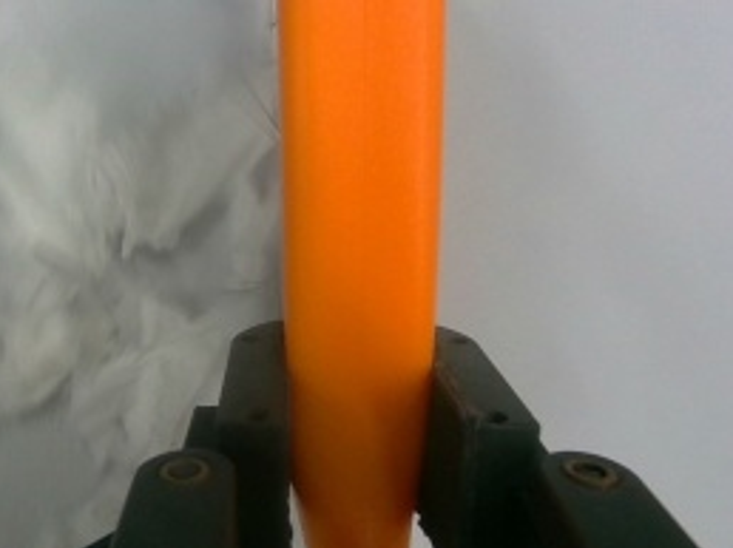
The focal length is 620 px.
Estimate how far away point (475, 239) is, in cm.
18.1
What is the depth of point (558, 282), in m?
0.184
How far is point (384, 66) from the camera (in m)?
0.078
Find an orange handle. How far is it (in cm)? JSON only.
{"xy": [359, 63], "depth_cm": 7.8}
